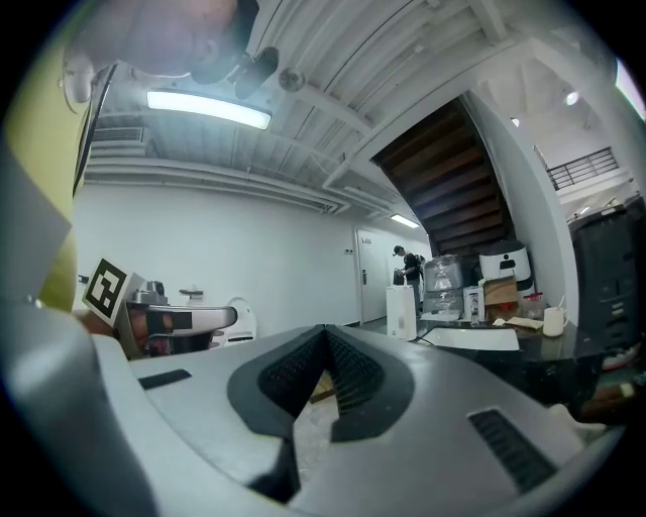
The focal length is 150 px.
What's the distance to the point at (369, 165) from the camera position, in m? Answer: Roughly 1.896 metres from the viewpoint.
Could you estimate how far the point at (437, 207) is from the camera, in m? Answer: 2.024 metres or so.
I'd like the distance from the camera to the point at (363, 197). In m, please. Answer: That's 2.722 metres.
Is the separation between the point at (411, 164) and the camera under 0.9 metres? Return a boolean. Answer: false
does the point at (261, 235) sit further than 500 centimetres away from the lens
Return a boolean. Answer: false
